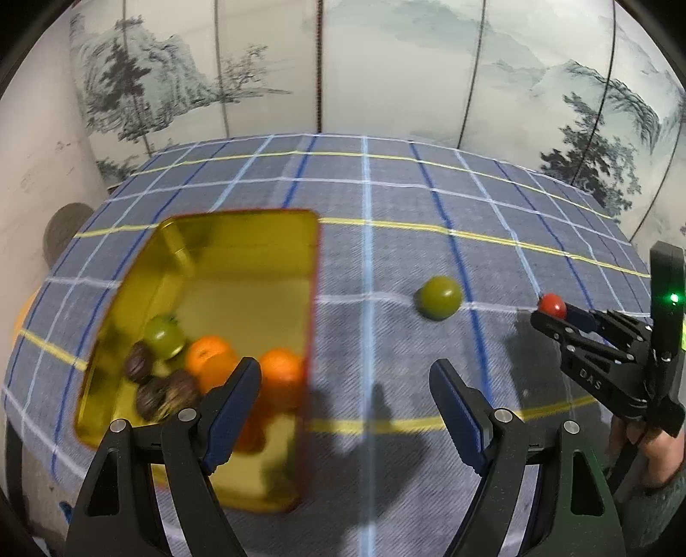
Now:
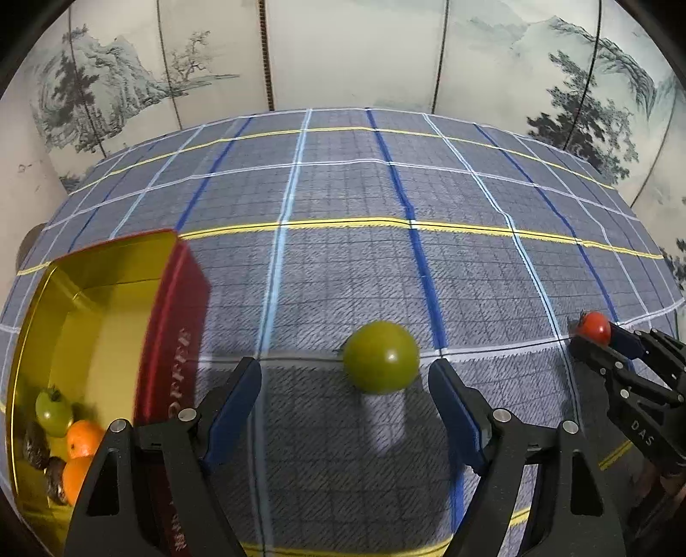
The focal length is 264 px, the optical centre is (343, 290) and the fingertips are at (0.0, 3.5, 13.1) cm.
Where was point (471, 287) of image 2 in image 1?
[487, 272]
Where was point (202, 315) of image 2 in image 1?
[317, 271]
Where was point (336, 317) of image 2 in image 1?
[411, 277]
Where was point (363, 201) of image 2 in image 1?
[418, 214]
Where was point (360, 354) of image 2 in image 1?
[430, 290]
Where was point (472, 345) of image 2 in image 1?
[488, 302]
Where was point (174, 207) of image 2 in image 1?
[271, 199]
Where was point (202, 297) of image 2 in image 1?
[321, 259]
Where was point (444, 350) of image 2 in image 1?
[472, 302]
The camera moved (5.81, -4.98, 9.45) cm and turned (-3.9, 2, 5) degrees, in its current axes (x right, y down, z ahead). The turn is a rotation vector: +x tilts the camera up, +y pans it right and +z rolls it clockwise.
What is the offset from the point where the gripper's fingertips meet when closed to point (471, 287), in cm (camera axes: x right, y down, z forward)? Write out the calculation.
In image 1: (487, 272)
Lens distortion: too large to triangulate
Estimated depth ≈ 17.0 cm
Right of the camera ≈ 9.0 cm
Down from the camera ≈ -0.2 cm
Offset = (right, down, depth) − fingertips = (9.0, -0.2, 17.0) − (0.0, 3.5, 13.1) = (9.0, -3.7, 3.9) cm
Would the fingertips close on that exact spot? no
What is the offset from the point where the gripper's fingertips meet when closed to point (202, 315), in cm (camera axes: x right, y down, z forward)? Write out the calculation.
In image 1: (317, 271)
Lens distortion: too large to triangulate
Estimated depth ≈ 14.9 cm
Right of the camera ≈ -9.0 cm
Down from the camera ≈ 1.6 cm
Offset = (right, down, depth) − fingertips = (-9.0, 1.6, 14.9) − (0.0, 3.5, 13.1) = (-9.0, -1.9, 1.8) cm
Would the fingertips close on that exact spot? no
